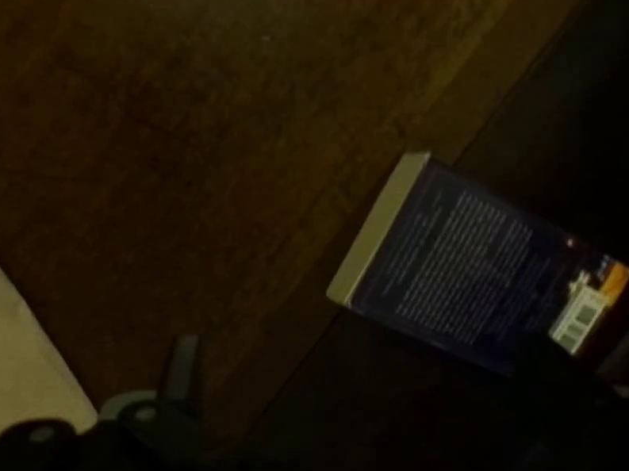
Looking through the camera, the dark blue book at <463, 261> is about 35.8 centimetres away.
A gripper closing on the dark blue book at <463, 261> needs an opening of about 10.0 centimetres.
